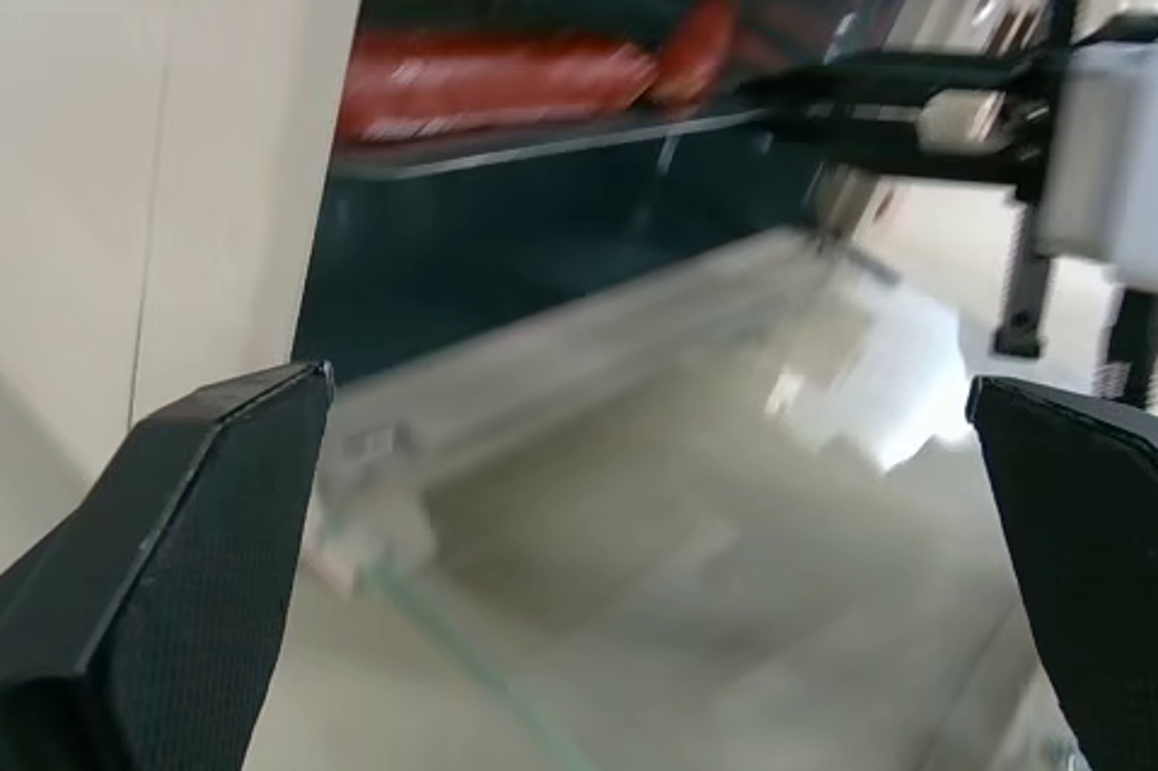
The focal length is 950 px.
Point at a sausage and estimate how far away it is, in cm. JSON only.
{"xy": [695, 56], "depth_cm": 26.4}
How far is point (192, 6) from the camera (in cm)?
12.8
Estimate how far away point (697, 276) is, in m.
0.323
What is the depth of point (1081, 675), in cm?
7.9
